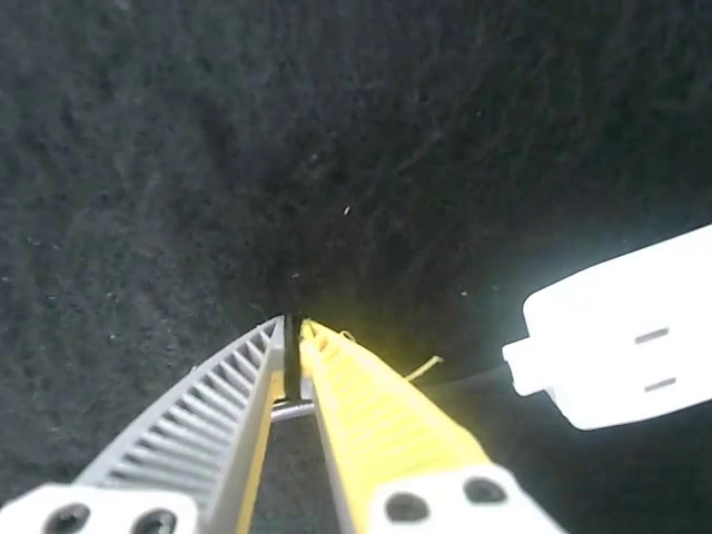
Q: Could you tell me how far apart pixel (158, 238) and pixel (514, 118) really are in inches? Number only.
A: 3.0
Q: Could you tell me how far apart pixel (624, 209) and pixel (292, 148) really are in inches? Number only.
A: 2.7
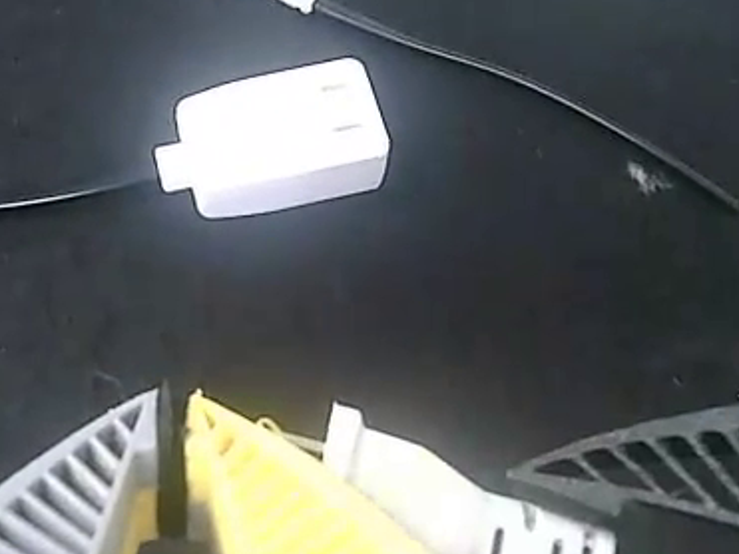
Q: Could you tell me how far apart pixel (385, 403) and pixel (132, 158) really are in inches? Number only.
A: 3.6
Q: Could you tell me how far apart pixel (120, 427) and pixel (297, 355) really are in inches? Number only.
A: 4.2
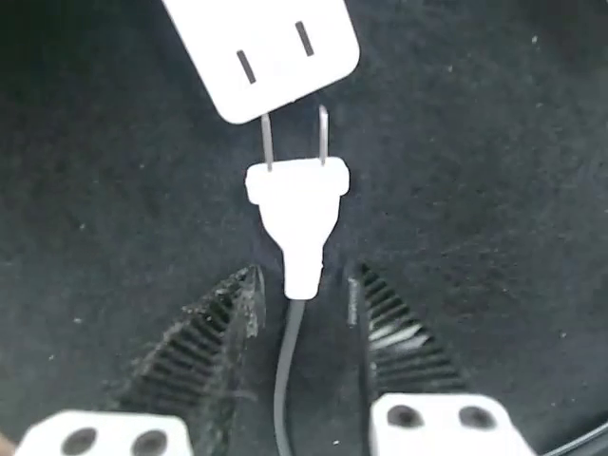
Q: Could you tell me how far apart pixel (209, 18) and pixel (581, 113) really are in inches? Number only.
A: 3.6
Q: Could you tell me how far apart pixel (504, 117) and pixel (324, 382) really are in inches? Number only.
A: 3.7
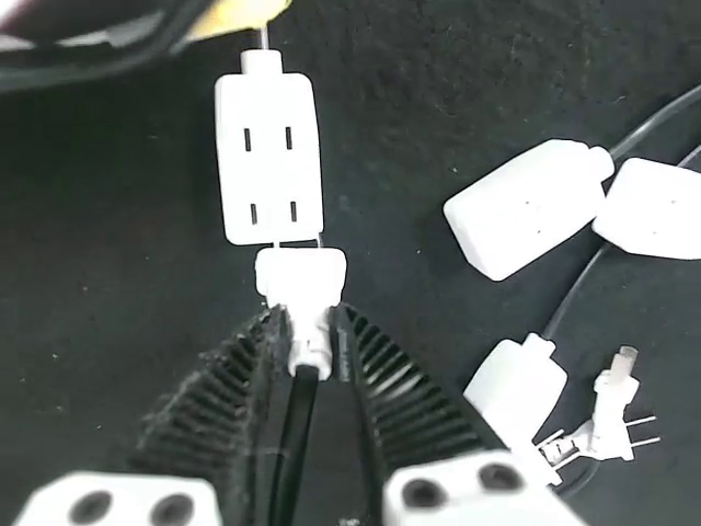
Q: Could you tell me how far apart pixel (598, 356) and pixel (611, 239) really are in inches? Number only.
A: 2.7
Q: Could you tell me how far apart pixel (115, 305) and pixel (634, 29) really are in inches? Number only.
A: 7.9
